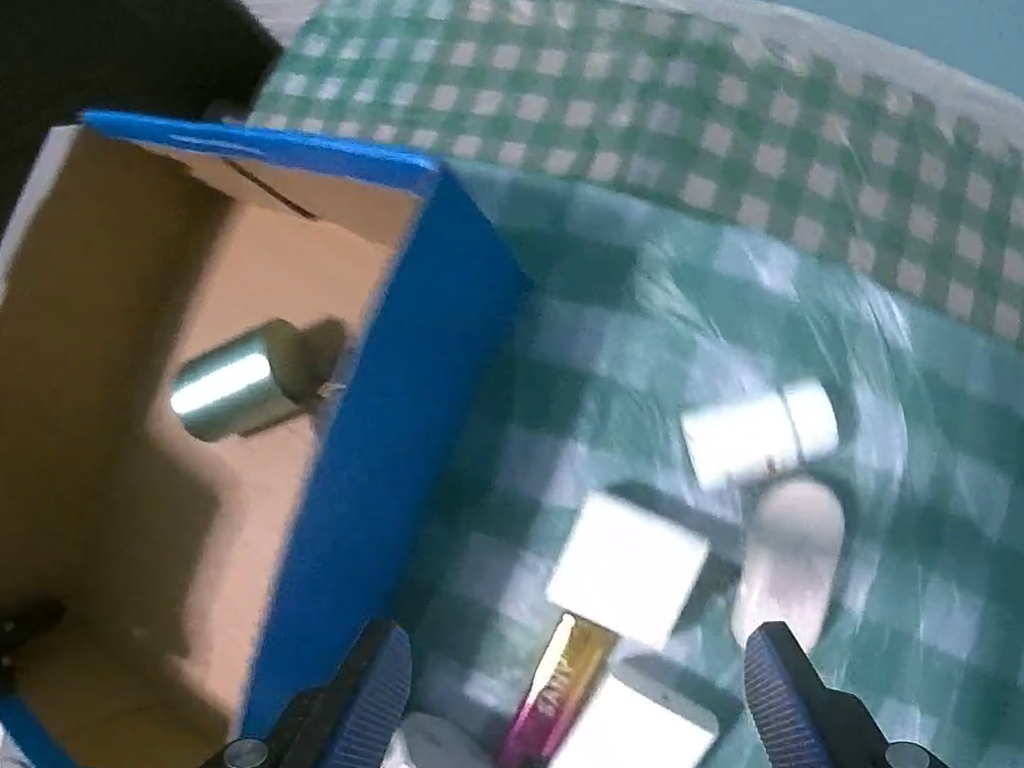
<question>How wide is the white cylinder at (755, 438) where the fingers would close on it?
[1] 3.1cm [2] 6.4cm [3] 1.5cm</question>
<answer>1</answer>
